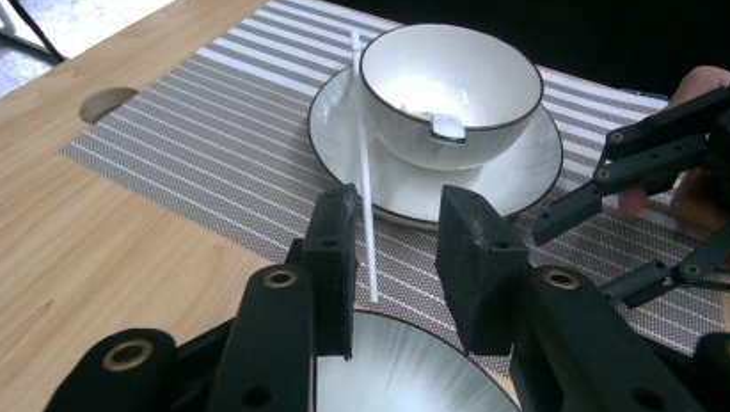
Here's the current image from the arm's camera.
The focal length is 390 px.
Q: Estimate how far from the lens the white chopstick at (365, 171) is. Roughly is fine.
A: The camera is 23 centimeters from the white chopstick at (365, 171).
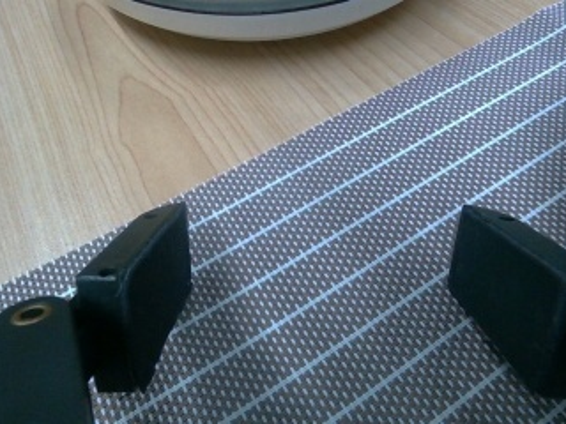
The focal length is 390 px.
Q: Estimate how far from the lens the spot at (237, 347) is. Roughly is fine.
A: The camera is 10 centimeters from the spot at (237, 347).
